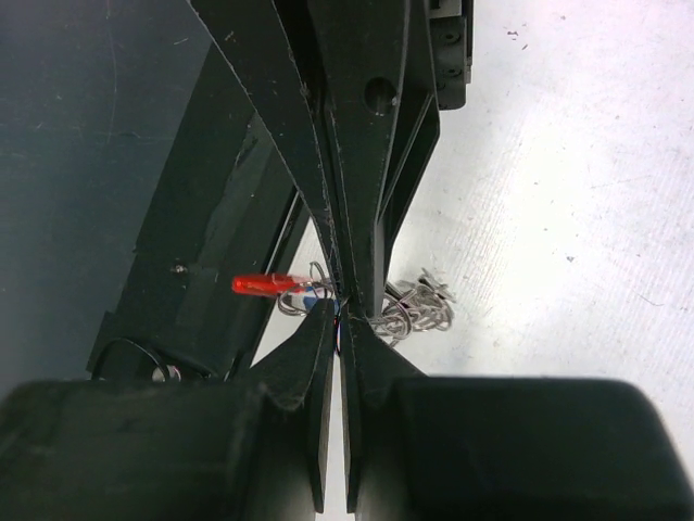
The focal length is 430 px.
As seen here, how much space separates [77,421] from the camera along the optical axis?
3.1 centimetres

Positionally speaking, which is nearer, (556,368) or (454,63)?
(454,63)

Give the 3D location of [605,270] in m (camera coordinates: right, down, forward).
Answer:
(0.212, 0.008, 0.349)

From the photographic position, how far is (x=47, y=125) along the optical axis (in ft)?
1.465

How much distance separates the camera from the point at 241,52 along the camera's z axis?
0.338 feet

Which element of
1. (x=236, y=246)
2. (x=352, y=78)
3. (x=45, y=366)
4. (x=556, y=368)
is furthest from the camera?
(x=45, y=366)

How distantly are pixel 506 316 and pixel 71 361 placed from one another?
42.7 cm

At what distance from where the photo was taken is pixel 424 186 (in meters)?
0.377

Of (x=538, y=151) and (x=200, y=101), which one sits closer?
(x=538, y=151)

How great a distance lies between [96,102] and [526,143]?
42.4 cm

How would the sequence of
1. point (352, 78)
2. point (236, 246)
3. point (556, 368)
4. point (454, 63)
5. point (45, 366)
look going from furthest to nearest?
point (45, 366) → point (236, 246) → point (556, 368) → point (454, 63) → point (352, 78)

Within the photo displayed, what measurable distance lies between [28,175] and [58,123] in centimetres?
6.4

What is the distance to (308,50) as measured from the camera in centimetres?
10.3

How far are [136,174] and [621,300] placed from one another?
45.8cm

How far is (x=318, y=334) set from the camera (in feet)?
0.360

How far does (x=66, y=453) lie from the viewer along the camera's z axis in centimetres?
3.0

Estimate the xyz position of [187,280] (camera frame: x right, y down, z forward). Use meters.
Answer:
(-0.154, 0.019, 0.412)

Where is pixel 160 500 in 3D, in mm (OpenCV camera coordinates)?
(-12, 16, 28)

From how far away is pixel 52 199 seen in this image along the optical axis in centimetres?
44.3

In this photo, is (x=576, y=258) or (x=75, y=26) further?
(x=75, y=26)

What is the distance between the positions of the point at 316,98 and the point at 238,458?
0.313 ft

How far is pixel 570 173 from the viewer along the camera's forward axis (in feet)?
1.169

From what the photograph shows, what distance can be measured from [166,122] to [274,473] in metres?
0.440
